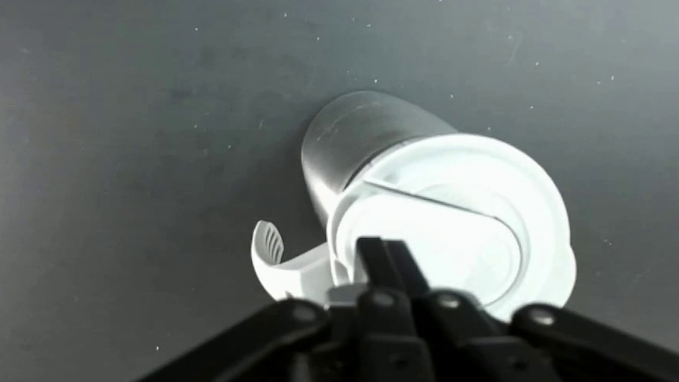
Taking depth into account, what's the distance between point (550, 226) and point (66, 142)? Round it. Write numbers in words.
Thirty-six centimetres.
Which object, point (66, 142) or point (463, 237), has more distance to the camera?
Point (66, 142).
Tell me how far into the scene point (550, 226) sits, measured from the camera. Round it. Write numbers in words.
Twenty-one centimetres.
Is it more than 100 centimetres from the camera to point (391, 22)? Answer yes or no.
No.
